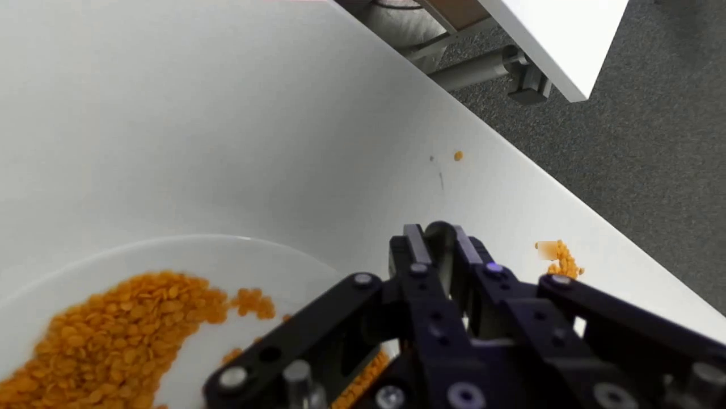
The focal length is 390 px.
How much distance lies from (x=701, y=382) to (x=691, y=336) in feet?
0.050

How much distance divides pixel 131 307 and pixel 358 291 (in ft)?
0.286

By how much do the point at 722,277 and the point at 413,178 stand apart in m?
3.313

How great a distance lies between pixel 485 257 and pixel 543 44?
1.426 feet

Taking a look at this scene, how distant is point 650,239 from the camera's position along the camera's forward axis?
6.793 feet

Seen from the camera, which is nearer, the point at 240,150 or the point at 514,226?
the point at 240,150

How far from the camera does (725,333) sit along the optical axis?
0.406 metres

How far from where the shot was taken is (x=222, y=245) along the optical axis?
0.533 ft

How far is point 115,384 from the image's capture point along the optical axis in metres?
0.141

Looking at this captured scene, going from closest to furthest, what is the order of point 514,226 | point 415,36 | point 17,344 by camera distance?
1. point 17,344
2. point 514,226
3. point 415,36

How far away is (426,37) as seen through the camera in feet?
2.997

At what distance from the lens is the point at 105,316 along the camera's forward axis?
0.448ft

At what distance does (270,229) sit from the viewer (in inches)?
6.86

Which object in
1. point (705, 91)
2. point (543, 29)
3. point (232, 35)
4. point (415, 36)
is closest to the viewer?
point (232, 35)

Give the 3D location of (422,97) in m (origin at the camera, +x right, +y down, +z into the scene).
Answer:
(0.035, -0.057, 0.209)

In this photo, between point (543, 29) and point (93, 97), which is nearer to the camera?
point (93, 97)

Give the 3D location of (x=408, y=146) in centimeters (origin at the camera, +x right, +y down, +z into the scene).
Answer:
(2.7, -3.0, 20.7)

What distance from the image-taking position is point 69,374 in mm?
137

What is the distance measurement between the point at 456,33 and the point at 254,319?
77.6cm

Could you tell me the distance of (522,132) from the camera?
1.555 meters

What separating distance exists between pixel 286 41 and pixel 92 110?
8.2 centimetres

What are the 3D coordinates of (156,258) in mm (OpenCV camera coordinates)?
(-77, 21, 149)
